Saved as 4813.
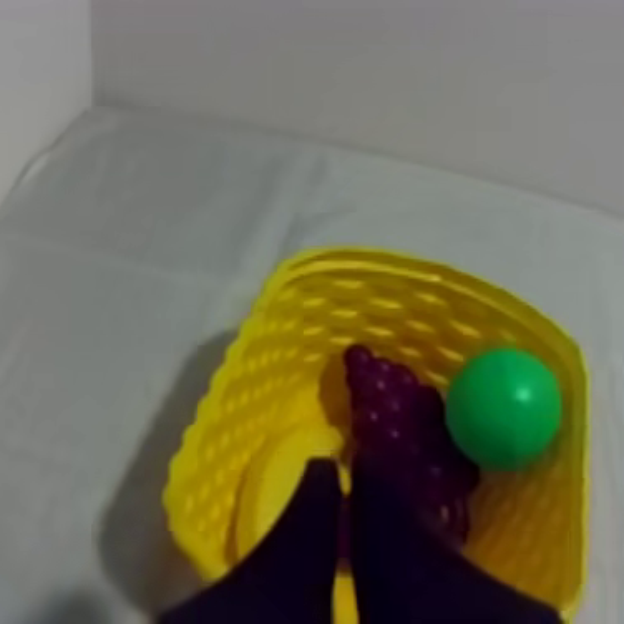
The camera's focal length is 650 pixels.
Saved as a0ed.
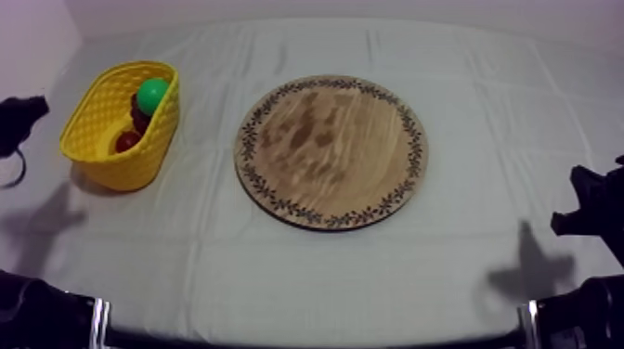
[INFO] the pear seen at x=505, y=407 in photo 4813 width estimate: 0.065 meters.
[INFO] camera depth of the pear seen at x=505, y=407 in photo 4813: 0.334 meters.
